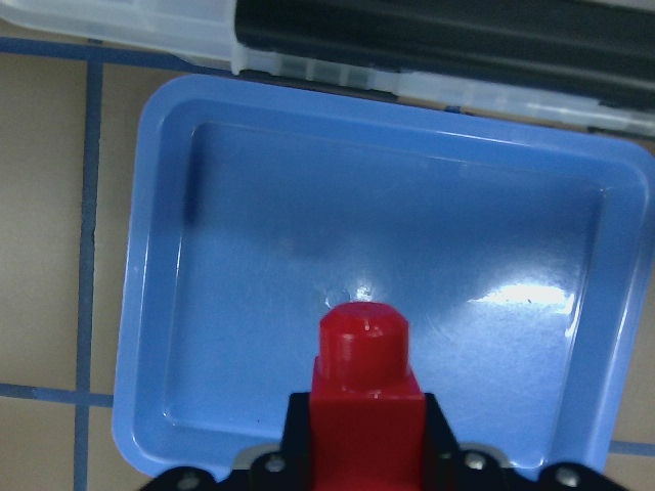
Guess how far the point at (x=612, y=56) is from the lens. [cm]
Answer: Roughly 14.8 cm from the viewpoint.
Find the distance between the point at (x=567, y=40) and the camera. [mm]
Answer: Approximately 148 mm.
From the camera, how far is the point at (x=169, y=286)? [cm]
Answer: Close to 32.3 cm.
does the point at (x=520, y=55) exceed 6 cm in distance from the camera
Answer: yep
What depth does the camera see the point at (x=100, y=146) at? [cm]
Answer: About 31.8 cm.
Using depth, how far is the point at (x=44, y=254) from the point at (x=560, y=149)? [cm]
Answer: Around 34.9 cm, point to point.
